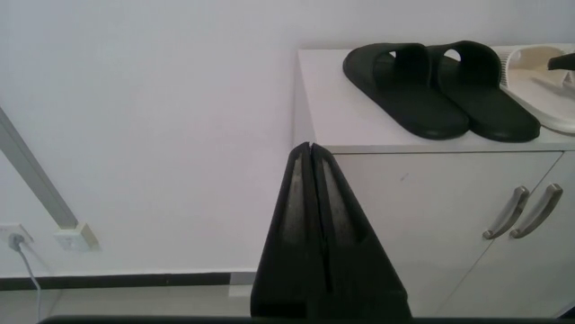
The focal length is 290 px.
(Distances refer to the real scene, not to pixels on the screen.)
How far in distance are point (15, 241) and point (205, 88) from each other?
2.416ft

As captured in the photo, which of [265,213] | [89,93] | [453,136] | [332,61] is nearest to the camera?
[453,136]

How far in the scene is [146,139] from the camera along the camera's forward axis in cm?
63.9

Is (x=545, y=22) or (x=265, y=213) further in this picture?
(x=265, y=213)

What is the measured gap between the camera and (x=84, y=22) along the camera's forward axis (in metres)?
0.498

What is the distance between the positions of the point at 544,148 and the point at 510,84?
0.418 ft

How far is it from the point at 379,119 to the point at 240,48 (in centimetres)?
32.4

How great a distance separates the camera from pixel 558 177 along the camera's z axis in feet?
1.140

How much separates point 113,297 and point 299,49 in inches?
38.42

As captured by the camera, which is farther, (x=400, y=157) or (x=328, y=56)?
(x=328, y=56)

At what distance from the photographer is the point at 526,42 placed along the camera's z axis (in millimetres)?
565

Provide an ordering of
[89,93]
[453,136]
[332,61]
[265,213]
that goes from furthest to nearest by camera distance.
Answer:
[265,213] → [89,93] → [332,61] → [453,136]

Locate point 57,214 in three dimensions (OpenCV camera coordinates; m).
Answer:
(-0.584, 0.126, 0.744)

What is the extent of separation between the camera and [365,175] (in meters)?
0.315

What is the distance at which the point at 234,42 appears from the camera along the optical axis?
20.90 inches

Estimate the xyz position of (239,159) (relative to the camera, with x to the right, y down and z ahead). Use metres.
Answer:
(-0.106, -0.014, 0.684)

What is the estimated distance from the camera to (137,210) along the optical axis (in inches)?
30.31

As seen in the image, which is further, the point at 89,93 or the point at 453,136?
the point at 89,93

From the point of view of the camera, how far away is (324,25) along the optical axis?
0.523 metres

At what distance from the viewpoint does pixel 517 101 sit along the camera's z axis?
1.224 feet

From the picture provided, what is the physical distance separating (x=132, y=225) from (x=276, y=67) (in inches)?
23.30

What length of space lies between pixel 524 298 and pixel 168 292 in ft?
3.187

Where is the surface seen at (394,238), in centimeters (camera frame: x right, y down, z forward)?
(15.2, 9.9, 39.9)
